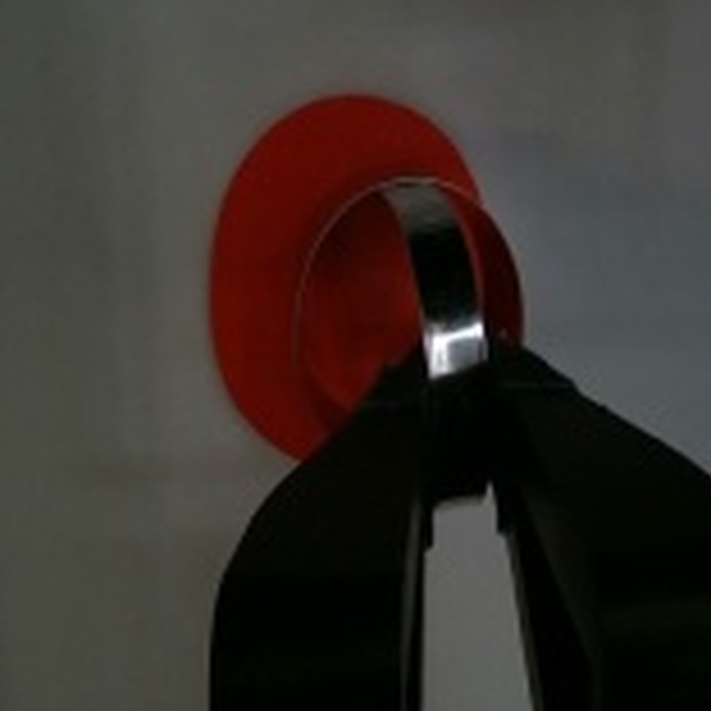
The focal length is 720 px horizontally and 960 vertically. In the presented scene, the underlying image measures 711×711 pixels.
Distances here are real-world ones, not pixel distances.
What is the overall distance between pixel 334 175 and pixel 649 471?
0.531 ft

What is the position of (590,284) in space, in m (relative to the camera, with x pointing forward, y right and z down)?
(0.250, 0.085, -0.019)

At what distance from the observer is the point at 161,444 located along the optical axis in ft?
0.83

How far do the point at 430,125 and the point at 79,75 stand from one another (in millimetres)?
115

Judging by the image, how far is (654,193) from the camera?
0.25 metres

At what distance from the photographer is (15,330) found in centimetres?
24.6

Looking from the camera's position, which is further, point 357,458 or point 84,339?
point 84,339

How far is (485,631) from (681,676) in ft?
0.67

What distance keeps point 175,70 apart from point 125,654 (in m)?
0.15

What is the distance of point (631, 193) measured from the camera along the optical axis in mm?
246

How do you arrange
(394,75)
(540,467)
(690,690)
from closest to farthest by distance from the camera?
(690,690) → (540,467) → (394,75)

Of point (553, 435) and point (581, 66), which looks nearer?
point (553, 435)

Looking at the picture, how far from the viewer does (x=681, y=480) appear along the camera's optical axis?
0.277 feet

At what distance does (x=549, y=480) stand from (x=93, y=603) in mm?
214

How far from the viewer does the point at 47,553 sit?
10.13 inches

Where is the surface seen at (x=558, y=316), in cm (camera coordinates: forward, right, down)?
(25.1, 7.3, -1.1)

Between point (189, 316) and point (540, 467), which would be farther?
point (189, 316)

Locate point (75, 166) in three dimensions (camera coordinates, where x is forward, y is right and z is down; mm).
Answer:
(238, -91, -47)

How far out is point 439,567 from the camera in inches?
10.30

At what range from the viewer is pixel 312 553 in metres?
0.08

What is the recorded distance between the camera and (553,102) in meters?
0.24

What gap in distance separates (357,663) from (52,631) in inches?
8.75

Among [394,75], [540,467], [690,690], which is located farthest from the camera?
[394,75]
